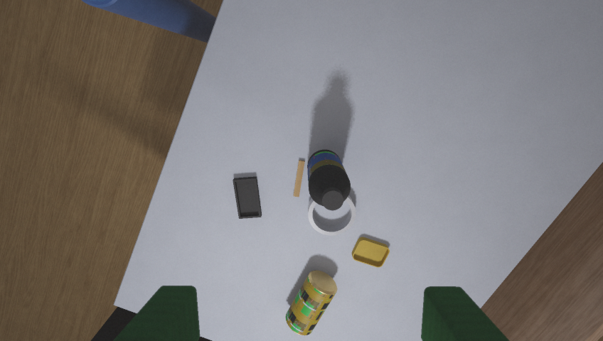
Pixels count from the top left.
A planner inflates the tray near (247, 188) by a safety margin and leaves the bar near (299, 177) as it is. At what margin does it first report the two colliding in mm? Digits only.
67
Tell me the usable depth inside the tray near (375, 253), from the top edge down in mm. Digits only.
11
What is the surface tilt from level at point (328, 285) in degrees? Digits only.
90
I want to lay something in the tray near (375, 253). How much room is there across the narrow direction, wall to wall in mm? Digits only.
47
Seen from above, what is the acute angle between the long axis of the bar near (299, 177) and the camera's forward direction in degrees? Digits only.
9
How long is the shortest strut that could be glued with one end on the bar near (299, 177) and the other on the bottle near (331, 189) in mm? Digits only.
6
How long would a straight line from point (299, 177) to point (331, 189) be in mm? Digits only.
162
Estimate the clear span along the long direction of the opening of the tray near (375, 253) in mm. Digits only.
65
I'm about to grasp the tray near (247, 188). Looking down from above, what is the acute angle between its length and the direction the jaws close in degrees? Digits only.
86
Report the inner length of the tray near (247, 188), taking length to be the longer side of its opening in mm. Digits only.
74
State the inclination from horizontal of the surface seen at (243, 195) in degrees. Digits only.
0
